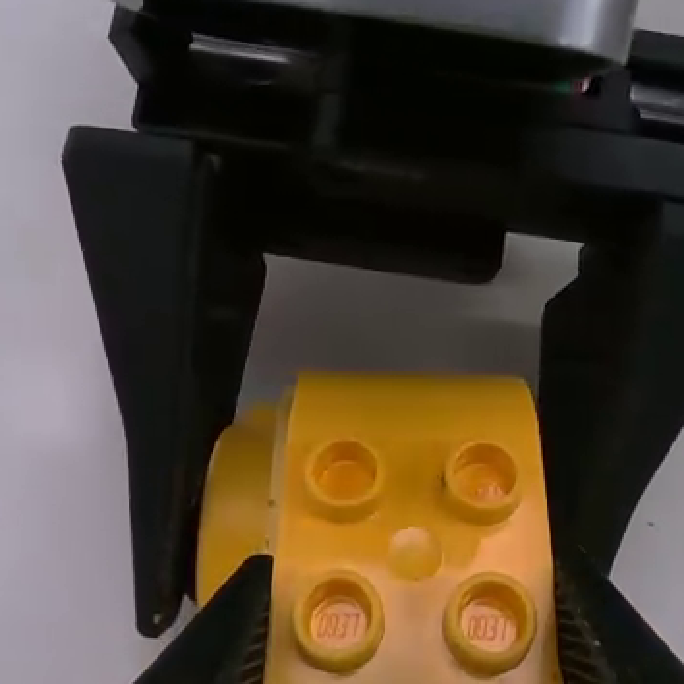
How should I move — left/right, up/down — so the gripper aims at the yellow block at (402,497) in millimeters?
Shift it 1 mm to the left and 14 mm up.
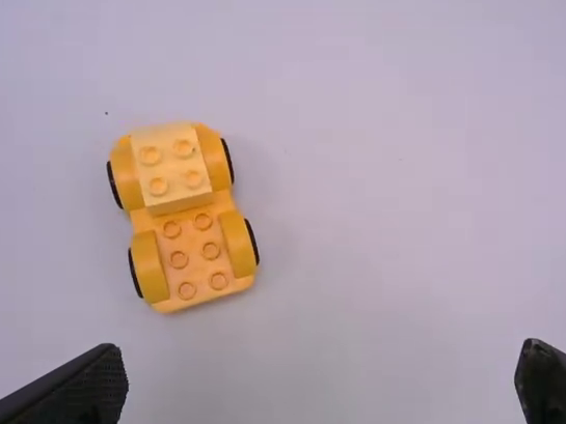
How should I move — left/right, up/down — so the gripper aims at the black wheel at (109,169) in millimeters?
Shift it 103 mm to the left and 7 mm up.
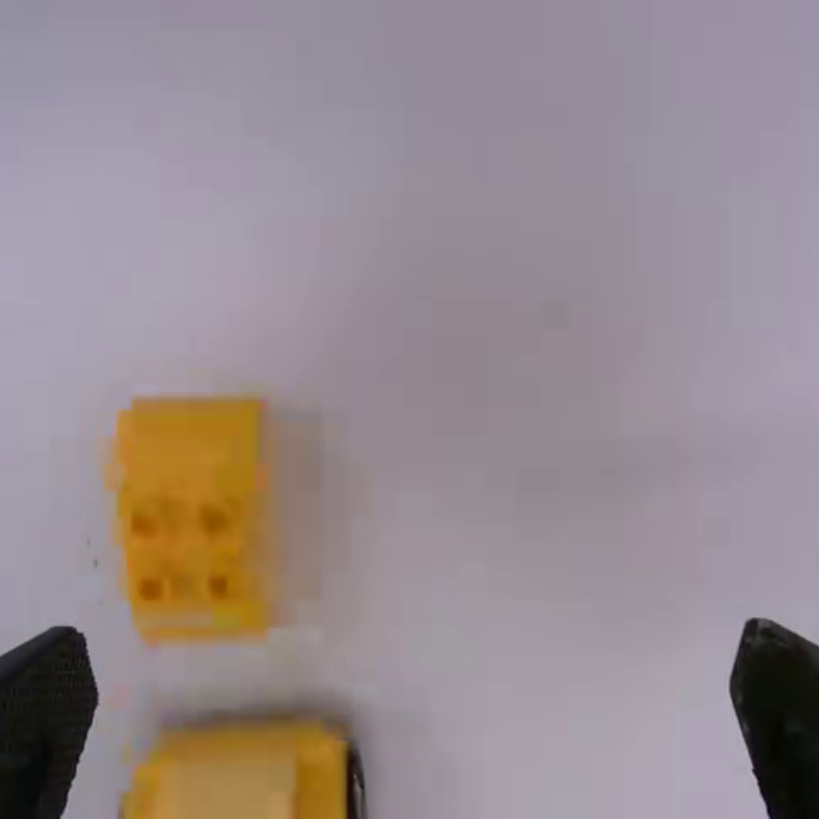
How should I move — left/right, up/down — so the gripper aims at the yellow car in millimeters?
Shift it 31 mm to the left and 71 mm down.
